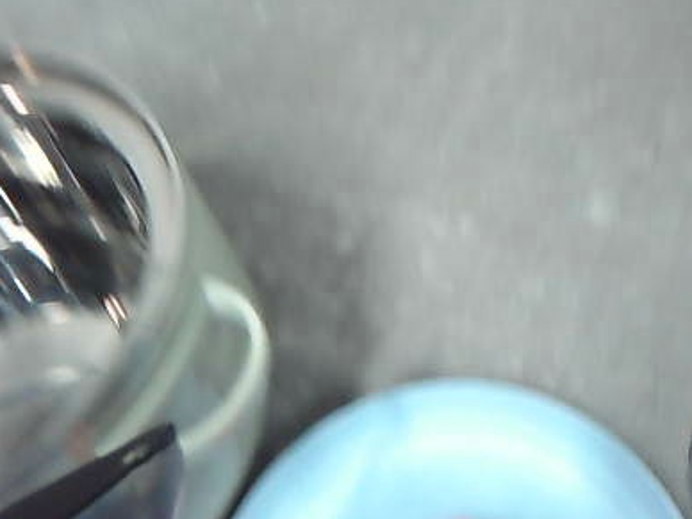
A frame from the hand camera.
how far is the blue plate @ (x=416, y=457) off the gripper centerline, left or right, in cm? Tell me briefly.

Close to 0.9 centimeters left.

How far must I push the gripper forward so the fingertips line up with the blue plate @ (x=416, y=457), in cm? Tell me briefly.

The blue plate @ (x=416, y=457): 20.3 centimeters.

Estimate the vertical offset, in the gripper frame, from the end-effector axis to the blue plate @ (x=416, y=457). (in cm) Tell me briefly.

About 13.4 centimeters down.

